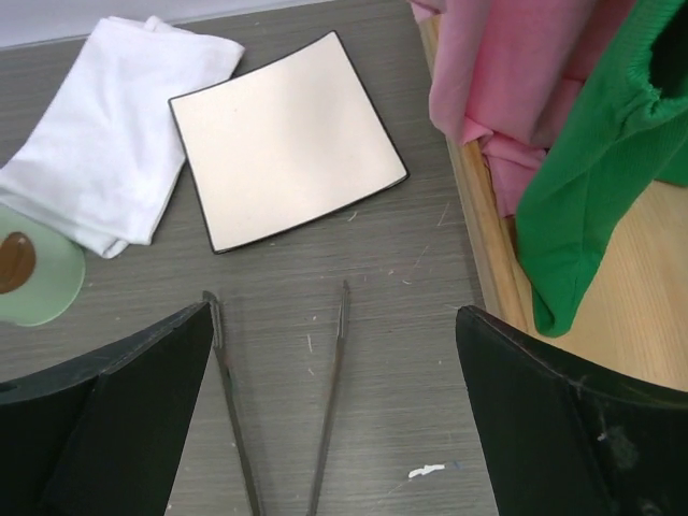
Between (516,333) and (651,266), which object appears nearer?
(516,333)

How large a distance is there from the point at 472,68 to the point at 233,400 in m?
0.35

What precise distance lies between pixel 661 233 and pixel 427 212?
0.723ft

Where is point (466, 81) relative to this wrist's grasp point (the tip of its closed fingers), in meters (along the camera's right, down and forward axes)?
(0.100, -0.157, 0.171)

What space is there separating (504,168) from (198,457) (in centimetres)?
39.1

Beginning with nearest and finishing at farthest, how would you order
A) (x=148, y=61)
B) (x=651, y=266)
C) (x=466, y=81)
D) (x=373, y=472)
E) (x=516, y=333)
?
(x=516, y=333)
(x=466, y=81)
(x=373, y=472)
(x=651, y=266)
(x=148, y=61)

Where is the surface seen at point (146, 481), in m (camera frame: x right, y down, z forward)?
(-0.047, 0.053, 0.102)

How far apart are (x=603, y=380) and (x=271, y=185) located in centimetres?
40.2

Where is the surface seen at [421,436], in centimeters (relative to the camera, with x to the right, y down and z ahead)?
(7.3, 15.2, 36.7)

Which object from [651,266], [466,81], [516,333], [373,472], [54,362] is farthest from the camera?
[54,362]

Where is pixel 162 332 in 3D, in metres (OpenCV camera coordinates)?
(-0.047, 0.019, 0.113)

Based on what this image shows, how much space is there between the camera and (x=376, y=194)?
1.467 ft

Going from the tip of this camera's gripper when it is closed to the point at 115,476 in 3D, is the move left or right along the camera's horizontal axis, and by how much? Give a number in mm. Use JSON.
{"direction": "left", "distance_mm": 45}

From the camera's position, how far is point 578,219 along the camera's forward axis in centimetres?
28.8

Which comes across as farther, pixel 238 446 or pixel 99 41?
pixel 99 41

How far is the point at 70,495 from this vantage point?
7.5cm

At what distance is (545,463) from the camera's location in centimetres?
8.6

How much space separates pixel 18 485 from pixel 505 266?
345mm

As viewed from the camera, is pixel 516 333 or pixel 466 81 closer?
pixel 516 333

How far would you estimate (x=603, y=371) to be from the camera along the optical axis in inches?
3.36

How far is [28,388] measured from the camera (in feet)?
0.25

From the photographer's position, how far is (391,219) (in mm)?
437

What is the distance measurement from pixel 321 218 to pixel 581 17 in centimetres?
27.2

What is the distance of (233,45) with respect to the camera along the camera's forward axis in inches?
20.21

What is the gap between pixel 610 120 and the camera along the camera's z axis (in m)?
0.17

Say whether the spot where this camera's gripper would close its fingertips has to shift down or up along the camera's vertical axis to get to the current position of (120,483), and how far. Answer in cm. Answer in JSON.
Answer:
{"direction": "down", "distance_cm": 2.9}

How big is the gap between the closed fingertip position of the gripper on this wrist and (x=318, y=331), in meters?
0.27
